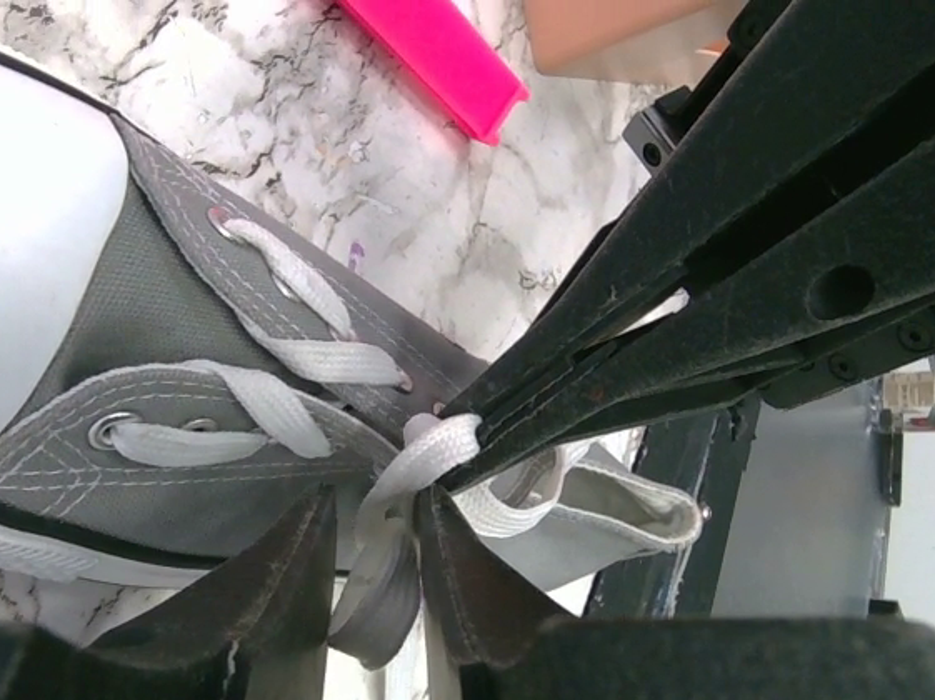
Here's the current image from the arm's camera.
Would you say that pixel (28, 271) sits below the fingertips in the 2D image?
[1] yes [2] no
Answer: [2]
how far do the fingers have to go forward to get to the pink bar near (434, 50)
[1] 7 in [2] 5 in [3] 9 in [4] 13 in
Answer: [1]
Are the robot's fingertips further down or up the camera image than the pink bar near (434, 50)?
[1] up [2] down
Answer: [2]
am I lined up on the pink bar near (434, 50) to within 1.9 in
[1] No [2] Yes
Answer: [2]
